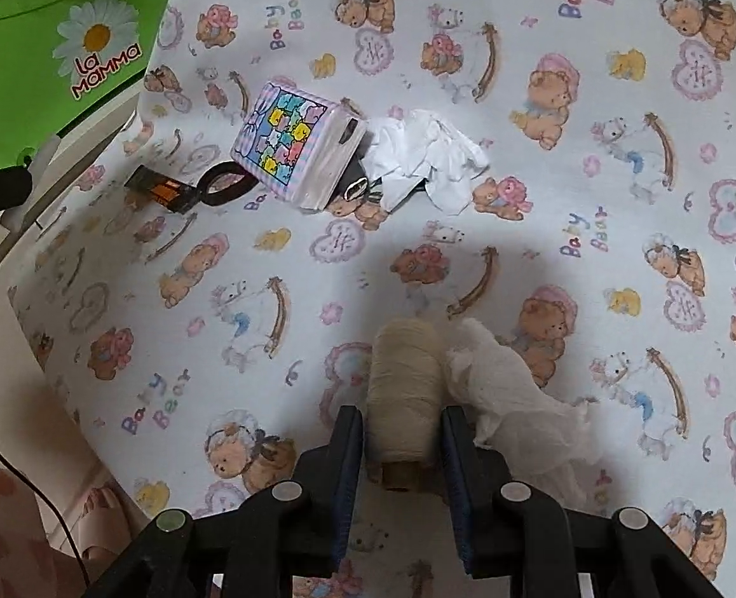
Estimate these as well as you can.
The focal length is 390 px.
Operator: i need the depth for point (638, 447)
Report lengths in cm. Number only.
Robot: 10.8
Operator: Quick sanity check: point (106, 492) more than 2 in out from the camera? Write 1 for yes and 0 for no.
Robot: 1
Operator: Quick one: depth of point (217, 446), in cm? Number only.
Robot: 13.1
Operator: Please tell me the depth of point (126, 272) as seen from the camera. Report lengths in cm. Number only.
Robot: 19.5
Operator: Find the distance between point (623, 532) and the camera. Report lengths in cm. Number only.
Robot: 5.2
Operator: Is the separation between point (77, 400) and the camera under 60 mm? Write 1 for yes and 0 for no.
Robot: 0
